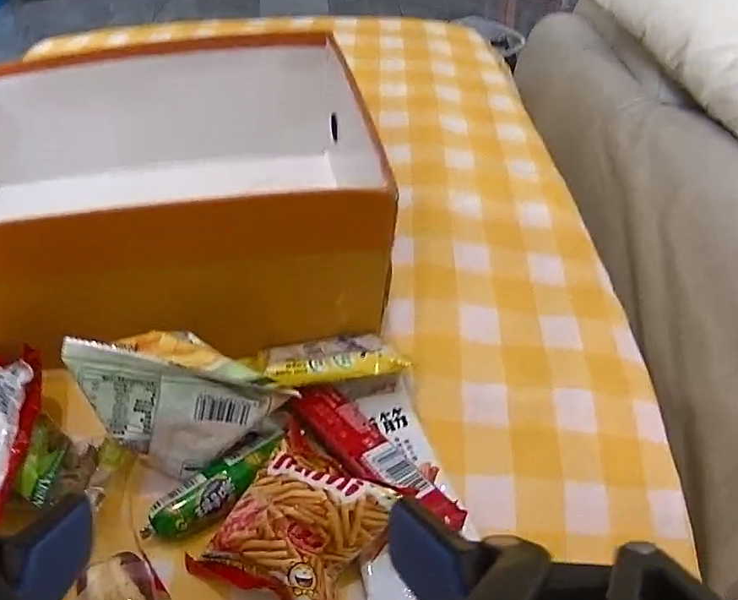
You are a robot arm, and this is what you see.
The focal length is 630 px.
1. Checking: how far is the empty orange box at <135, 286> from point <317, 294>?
0.097 metres
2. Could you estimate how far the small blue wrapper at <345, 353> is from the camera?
not in frame
